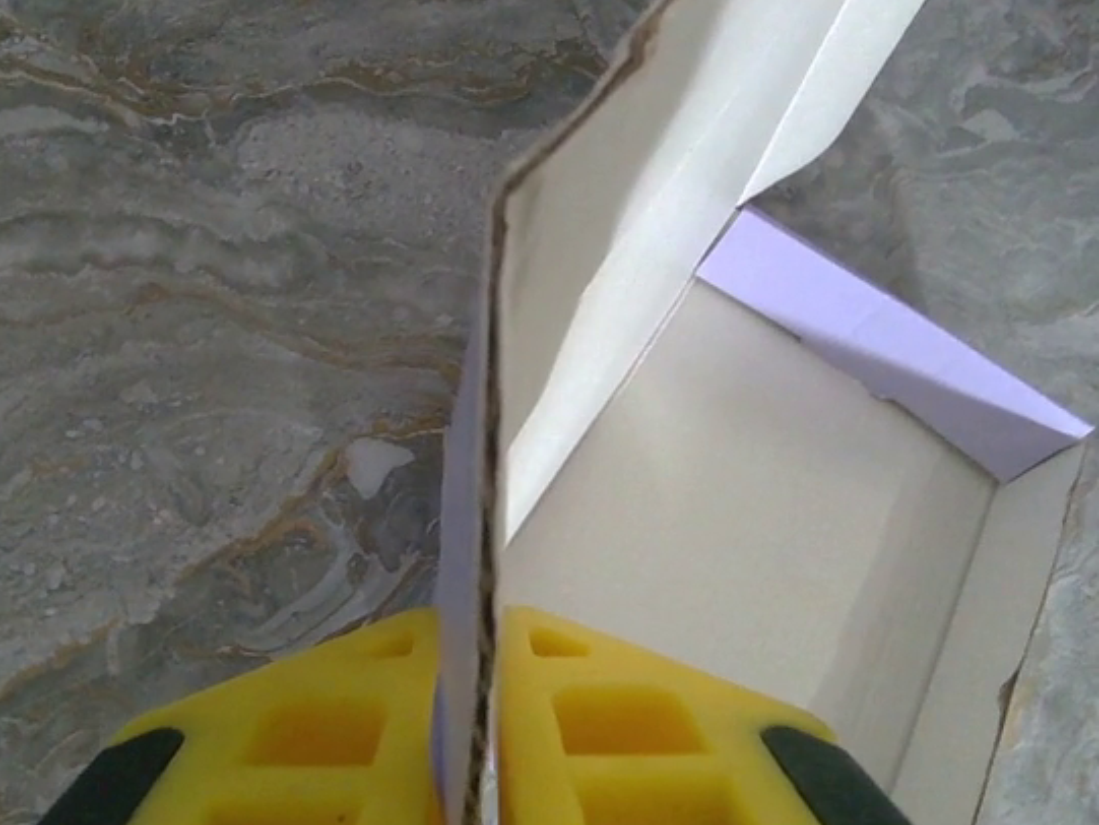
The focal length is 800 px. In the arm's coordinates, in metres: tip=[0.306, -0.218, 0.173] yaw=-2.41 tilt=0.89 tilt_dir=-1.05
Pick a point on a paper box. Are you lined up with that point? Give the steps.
Paper box: at (722, 458)
Going straight down, the gripper lands at: (340, 682)
Error right in the picture: about 0.131 m
Error up in the picture: about 0.074 m
Picture right, in the arm's axes = (cos(yaw), sin(yaw)) = (cos(-2.41), sin(-2.41)) = (-0.744, -0.668)
Picture up, in the arm's axes = (-sin(yaw), cos(yaw)) = (0.668, -0.744)
Move = error right * picture right + error up * picture up = 0.131 * (-0.744, -0.668) + 0.074 * (0.668, -0.744) = (-0.048, -0.143) m
New position = tip + move = (0.306, -0.218) + (-0.048, -0.143) = (0.258, -0.361) m
Length of the move = sqrt((-0.048)^2 + (-0.143)^2) = 0.151 m
Lined up (within 0.02 m)? 0.151 >= 0.02, so no
